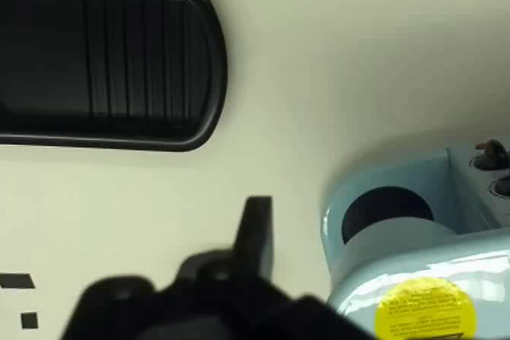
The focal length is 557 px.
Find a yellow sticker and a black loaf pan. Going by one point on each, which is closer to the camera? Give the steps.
Yellow sticker: at (424, 309), depth: about 35.6 cm
Black loaf pan: at (78, 59), depth: about 52.0 cm
Compare the depths: 35.6 < 52.0
Closer: yellow sticker
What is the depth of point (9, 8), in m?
0.507
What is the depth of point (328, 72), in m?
0.525
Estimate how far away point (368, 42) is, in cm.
51.6
